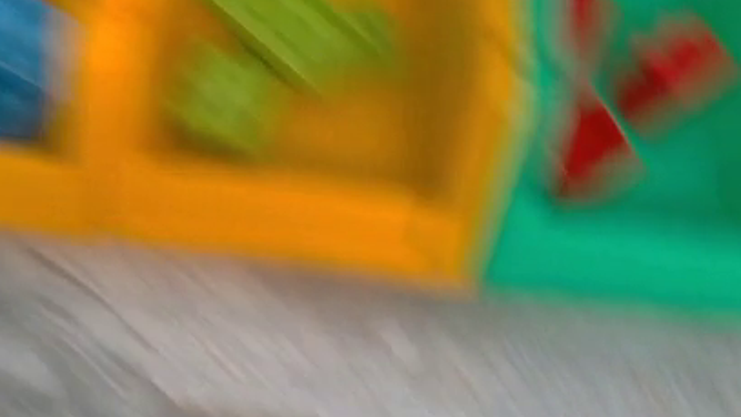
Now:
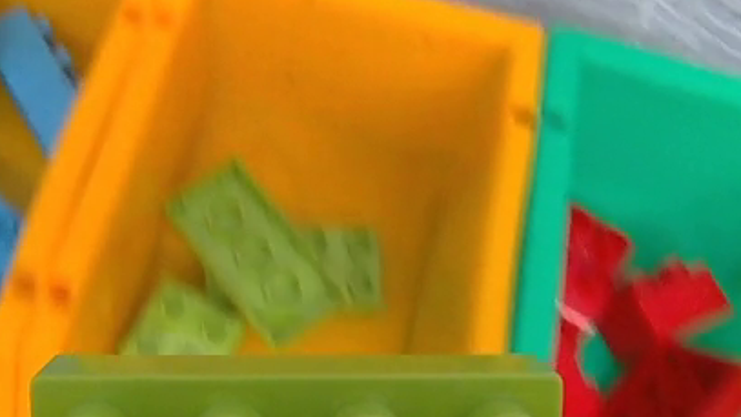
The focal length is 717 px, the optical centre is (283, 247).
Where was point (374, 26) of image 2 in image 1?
out of view
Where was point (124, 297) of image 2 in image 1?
[163, 46]
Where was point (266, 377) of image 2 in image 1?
moved
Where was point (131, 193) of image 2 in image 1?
out of view
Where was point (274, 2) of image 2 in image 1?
out of view
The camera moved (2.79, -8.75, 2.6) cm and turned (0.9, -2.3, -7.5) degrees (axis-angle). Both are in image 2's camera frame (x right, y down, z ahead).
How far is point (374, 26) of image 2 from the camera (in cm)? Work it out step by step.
Match in image 1: out of view, so can't triangulate
Depth ~ 23.0 cm
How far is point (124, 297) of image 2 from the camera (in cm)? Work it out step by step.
Match in image 1: (163, 46)
Lens distortion: small
Corrected for the turn = (163, 46) rotated by (-0.9, 2.3, 7.5) degrees = (219, 47)
Shift in y = 47 - 297 = -250 px
Pixels from centre = 47 - 247 = -200 px
Depth = (focal length * move down - pixels from centre * move ahead) / shift = (717 * (-8.75) - (-200) * 2.6) / (-250) = (-6273.75 - (-520)) / (-250) = -5753.75 / (-250) = 23.0 cm
